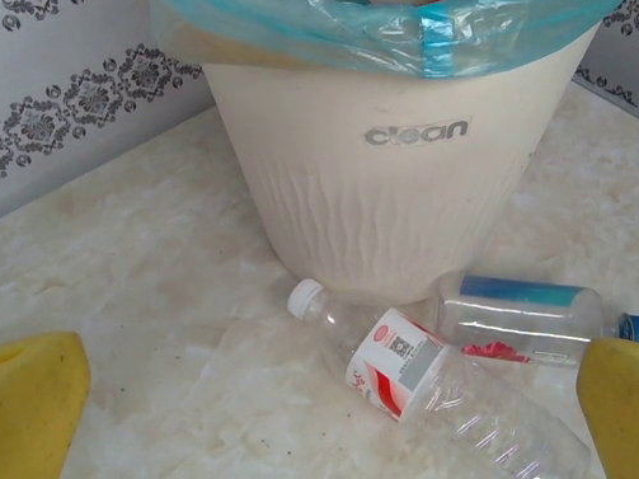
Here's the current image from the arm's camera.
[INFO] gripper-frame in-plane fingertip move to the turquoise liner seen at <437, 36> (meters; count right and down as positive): [0.04, -0.04]
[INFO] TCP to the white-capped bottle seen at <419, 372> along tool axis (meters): 0.17
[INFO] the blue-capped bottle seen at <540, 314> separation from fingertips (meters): 0.32
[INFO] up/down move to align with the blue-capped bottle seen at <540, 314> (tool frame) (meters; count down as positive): 0.18
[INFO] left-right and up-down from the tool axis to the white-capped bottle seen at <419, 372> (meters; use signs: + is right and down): [0.06, 0.19]
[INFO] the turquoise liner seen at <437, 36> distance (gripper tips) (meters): 0.13
